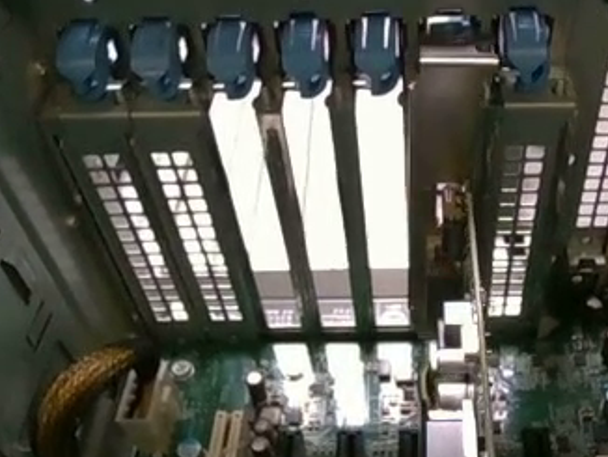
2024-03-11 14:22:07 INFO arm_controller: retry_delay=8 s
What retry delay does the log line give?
The log line gives a retry delay of 8 s.
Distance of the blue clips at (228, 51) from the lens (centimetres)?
20.2
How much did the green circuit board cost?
Can't tell from the photo.
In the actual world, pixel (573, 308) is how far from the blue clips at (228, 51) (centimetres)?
16.3
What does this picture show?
It shows the inside of a computer case, with a row of expansion slots held by blue clips above a green circuit board.
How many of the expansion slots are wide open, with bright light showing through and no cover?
Three of the slots are wide open.
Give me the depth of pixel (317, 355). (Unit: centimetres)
27.8
